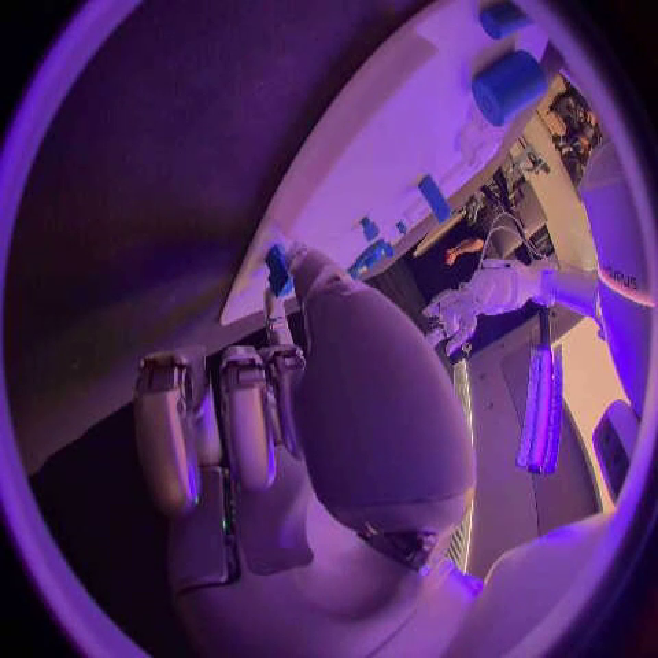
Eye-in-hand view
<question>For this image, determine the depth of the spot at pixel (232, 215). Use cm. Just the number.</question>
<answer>8.7</answer>
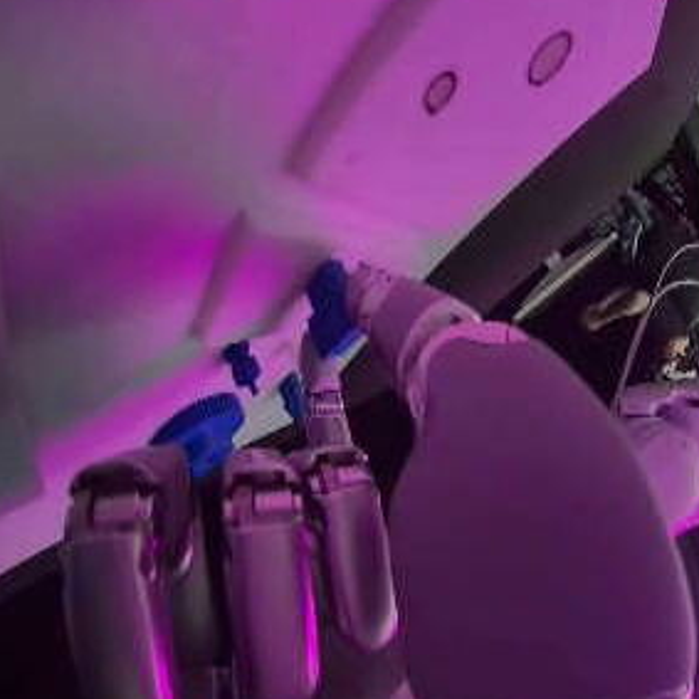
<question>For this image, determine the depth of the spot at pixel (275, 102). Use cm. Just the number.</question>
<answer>7.4</answer>
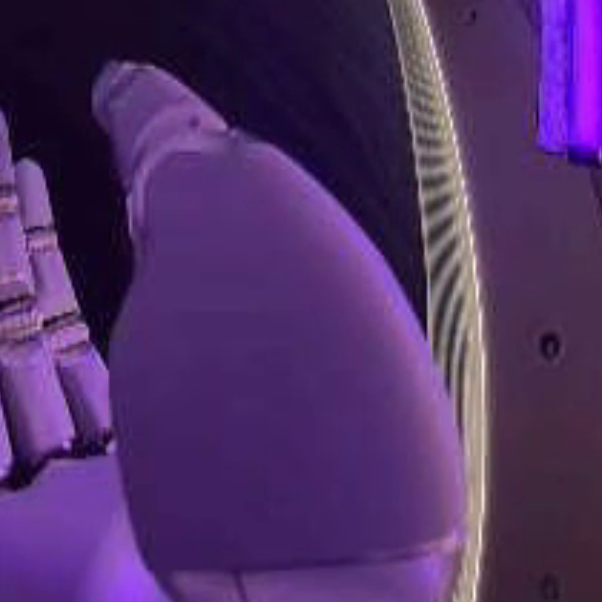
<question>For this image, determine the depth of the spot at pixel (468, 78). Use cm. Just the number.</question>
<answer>181.0</answer>
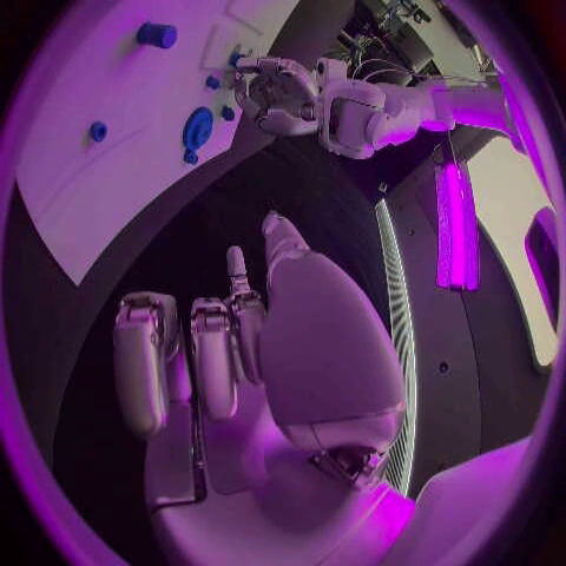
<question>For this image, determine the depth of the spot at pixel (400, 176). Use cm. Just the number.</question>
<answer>207.9</answer>
